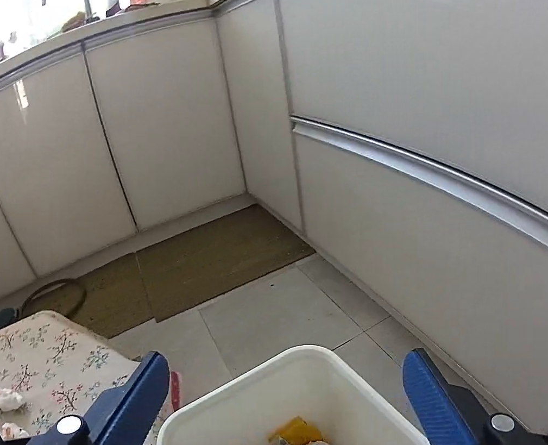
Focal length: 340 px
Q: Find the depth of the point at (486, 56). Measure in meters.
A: 0.279 m
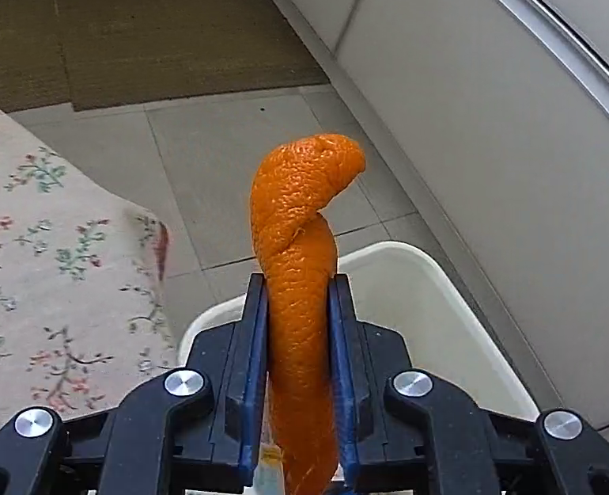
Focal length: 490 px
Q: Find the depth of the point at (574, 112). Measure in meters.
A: 0.459 m
